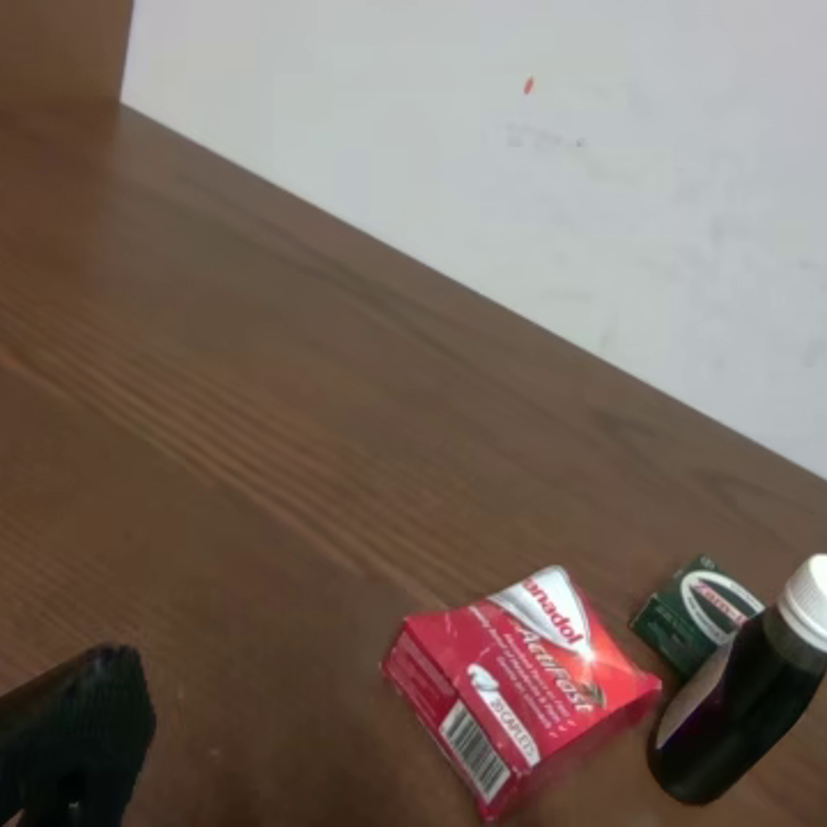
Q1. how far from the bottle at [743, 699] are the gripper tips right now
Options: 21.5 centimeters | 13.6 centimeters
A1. 21.5 centimeters

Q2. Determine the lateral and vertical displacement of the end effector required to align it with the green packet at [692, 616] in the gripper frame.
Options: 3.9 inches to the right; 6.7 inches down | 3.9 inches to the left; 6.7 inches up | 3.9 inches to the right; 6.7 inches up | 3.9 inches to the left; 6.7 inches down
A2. 3.9 inches to the right; 6.7 inches down

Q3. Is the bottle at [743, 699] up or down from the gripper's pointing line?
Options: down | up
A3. down

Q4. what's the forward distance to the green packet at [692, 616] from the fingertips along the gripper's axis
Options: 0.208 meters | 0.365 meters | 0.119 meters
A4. 0.208 meters

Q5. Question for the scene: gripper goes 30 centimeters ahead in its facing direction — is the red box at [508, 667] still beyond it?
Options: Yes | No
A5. No

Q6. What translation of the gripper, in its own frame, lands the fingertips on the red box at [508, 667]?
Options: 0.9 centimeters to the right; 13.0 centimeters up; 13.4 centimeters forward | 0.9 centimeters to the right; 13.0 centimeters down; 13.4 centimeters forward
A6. 0.9 centimeters to the right; 13.0 centimeters down; 13.4 centimeters forward

